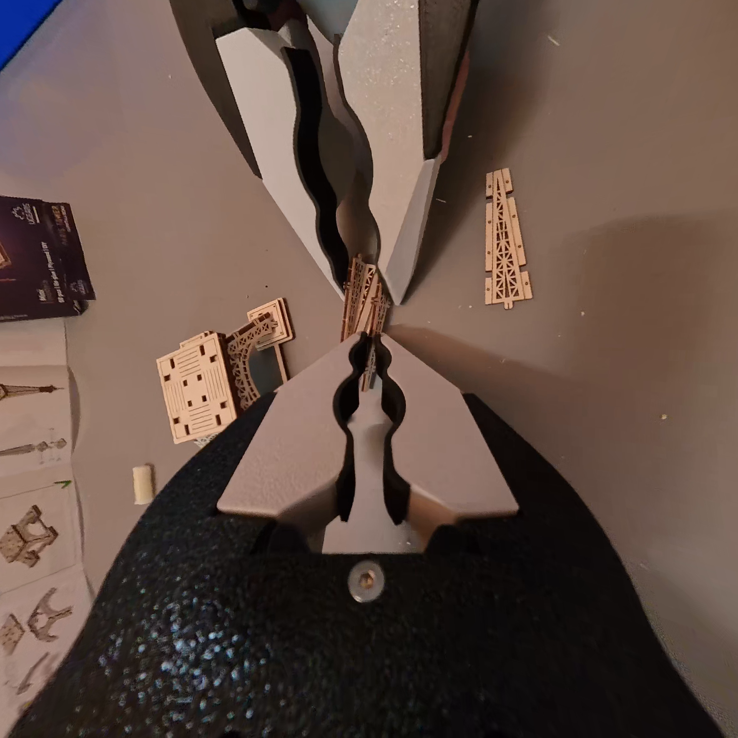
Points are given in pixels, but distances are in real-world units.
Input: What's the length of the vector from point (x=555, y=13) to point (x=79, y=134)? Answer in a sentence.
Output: A straight line from point (x=555, y=13) to point (x=79, y=134) would be 0.333 m long.
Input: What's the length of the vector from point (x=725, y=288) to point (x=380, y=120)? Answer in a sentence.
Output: A straight line from point (x=725, y=288) to point (x=380, y=120) would be 0.137 m long.
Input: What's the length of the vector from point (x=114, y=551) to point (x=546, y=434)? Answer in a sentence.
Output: A straight line from point (x=114, y=551) to point (x=546, y=434) would be 0.312 m long.
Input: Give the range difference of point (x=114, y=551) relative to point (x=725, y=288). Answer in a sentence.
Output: Relative to the camera, point (x=114, y=551) is deeper than point (x=725, y=288) by 0.124 m.
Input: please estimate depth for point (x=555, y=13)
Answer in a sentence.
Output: Point (x=555, y=13) is at a depth of 0.132 m.
